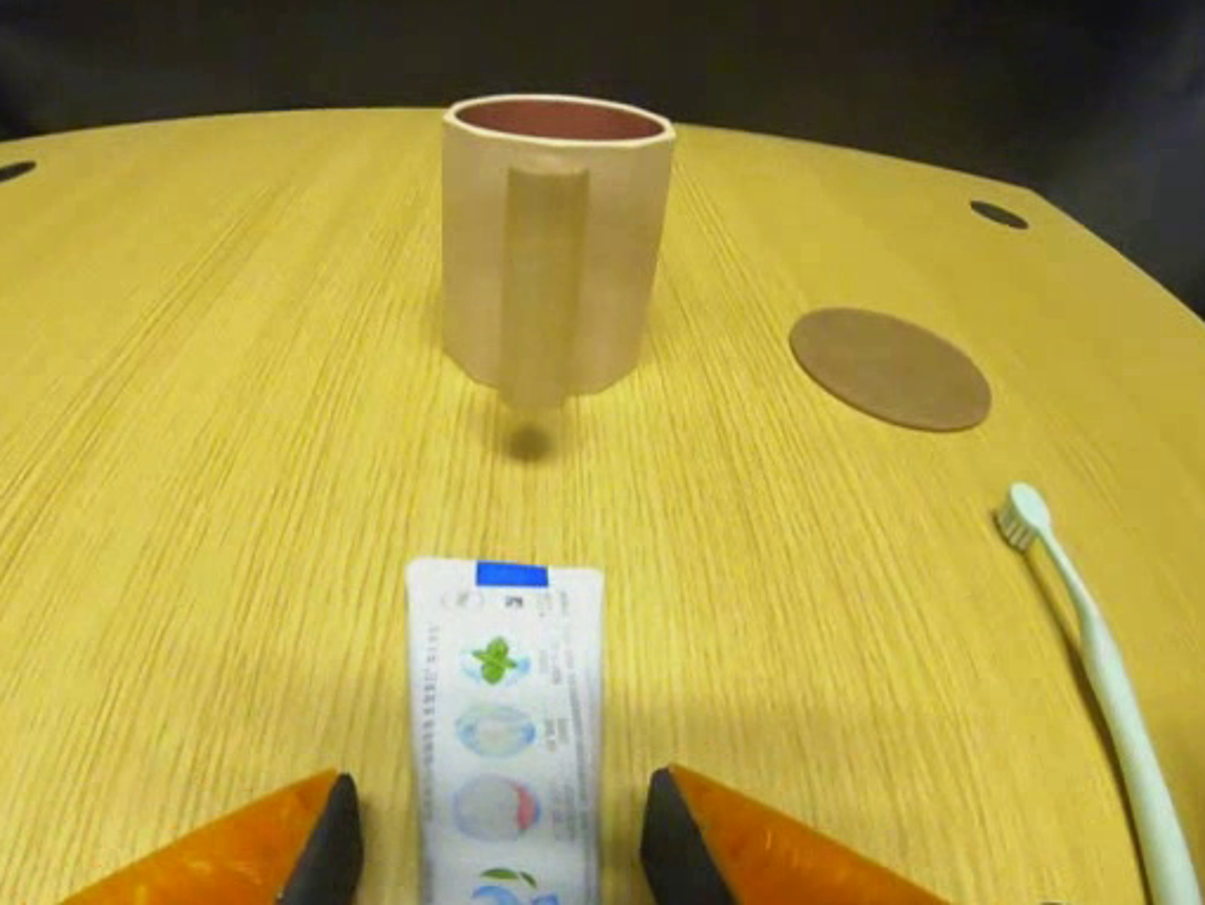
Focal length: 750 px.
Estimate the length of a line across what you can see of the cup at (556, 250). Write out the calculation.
Actual span ≈ 6.9 cm
Opposite edges: (443, 250), (658, 250)
Span in pixels = 658 - 443 = 215 px
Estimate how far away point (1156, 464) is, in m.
0.246
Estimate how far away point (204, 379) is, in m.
0.257
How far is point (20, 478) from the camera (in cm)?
21.0
